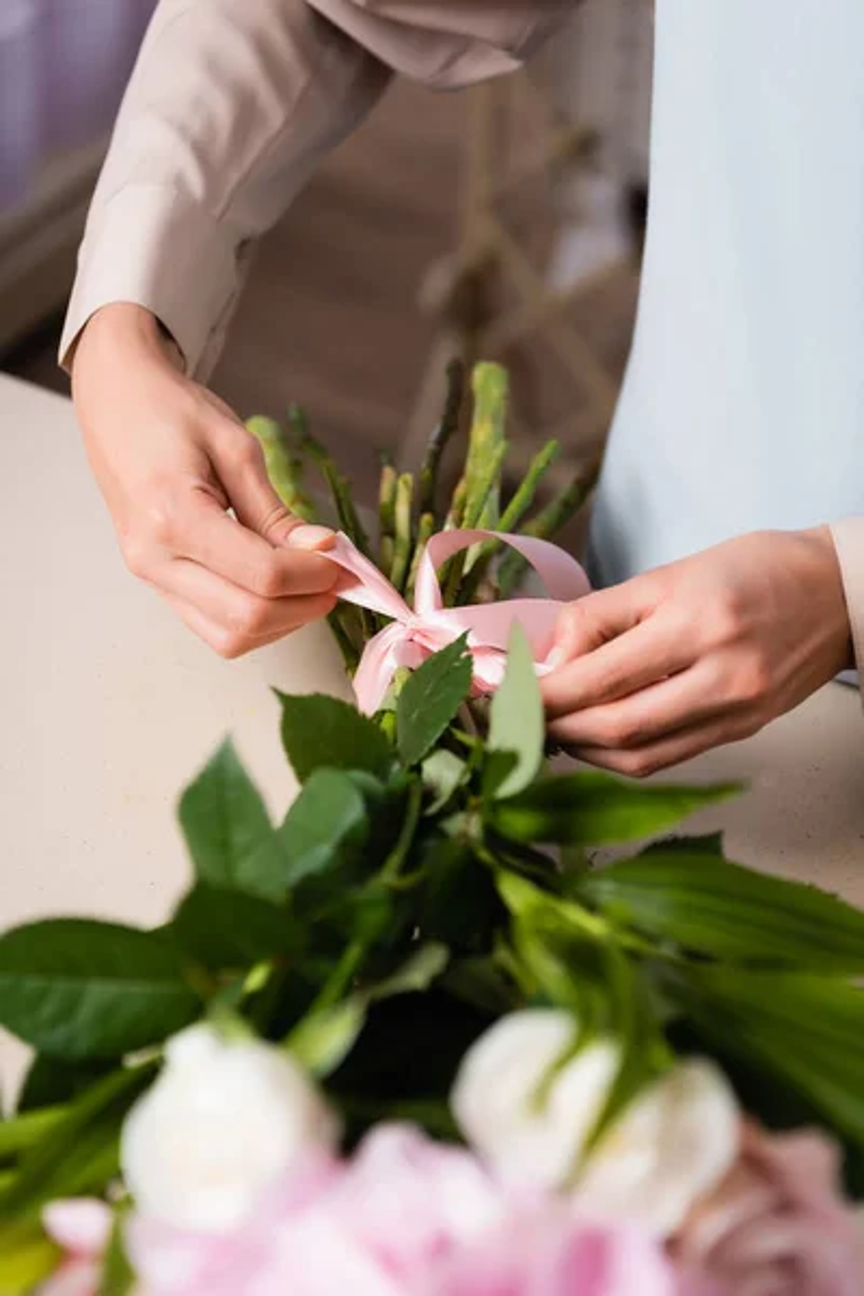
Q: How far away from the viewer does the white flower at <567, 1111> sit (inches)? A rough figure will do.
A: 20 inches.
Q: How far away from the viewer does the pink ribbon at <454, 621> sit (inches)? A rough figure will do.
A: 34 inches.
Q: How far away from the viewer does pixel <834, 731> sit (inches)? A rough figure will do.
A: 40 inches.
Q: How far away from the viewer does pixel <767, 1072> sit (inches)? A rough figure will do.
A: 22 inches.
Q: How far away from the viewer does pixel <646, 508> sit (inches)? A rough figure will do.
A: 45 inches.
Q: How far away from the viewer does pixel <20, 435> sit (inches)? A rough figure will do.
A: 44 inches.
